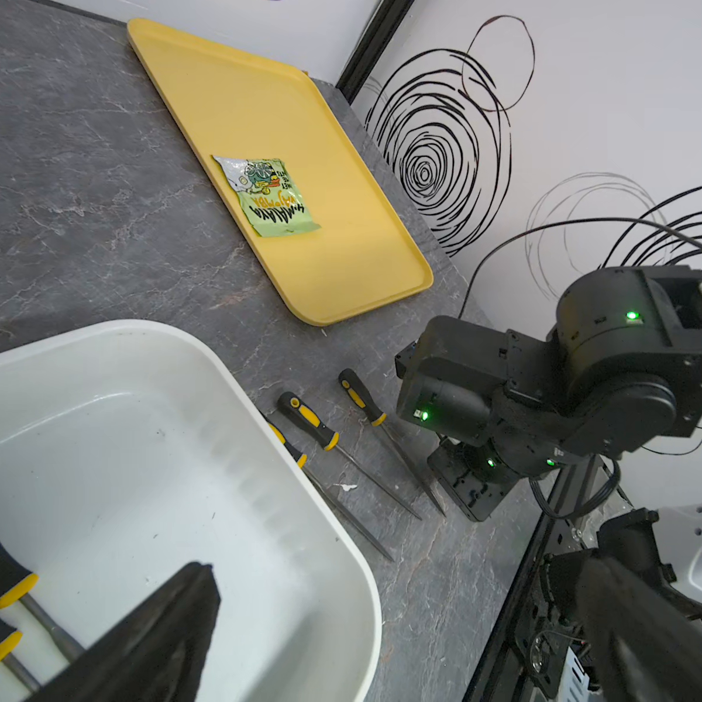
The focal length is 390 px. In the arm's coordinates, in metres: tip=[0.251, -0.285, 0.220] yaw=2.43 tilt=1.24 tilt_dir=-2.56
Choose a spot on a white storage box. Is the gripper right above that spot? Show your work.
White storage box: pixel (265, 485)
Going straight down, the gripper lands at: (167, 639)
Offset right in the image ~ 0.029 m
Offset up in the image ~ 0.082 m
Image right, in the arm's axes = (cos(yaw), sin(yaw)) = (cos(2.43), sin(2.43)) = (-0.757, 0.653)
Image up, in the arm's axes = (-sin(yaw), cos(yaw)) = (-0.653, -0.757)
Move = offset right * image right + offset up * image up = 0.029 * (-0.757, 0.653) + 0.082 * (-0.653, -0.757) = (-0.075, -0.043) m
New position = tip + move = (0.251, -0.285) + (-0.075, -0.043) = (0.176, -0.328) m
Length of the move = sqrt((-0.075)**2 + (-0.043)**2) = 0.086 m
Lined up (within 0.02 m)? 0.086 >= 0.02, so no
